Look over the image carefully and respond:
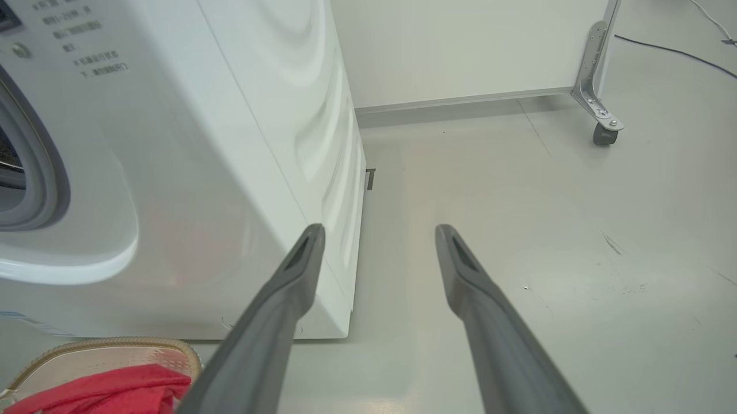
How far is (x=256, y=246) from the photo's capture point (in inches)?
9.94

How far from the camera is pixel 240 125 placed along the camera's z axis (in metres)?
0.201

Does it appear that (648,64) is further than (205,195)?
Yes

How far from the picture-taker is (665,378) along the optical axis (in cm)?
33.8

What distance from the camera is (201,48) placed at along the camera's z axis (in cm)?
16.6

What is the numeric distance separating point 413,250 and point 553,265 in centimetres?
24.6

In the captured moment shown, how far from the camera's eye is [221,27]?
0.186 metres

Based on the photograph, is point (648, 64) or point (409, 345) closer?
point (409, 345)

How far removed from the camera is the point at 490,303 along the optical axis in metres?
0.074

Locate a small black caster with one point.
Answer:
(603, 135)

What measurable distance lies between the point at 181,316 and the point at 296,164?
0.278m

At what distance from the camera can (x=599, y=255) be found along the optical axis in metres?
0.476

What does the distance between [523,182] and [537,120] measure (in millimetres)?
277

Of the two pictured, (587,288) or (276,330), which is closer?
(276,330)

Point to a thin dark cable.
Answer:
(679, 52)

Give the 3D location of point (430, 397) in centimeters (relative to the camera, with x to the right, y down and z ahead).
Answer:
(9.3, 23.8, 38.3)

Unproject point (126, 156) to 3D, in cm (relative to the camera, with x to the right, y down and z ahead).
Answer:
(-15.5, -4.5, 18.3)

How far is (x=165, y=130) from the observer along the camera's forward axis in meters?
0.168

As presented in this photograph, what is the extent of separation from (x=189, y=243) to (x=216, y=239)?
0.092 ft
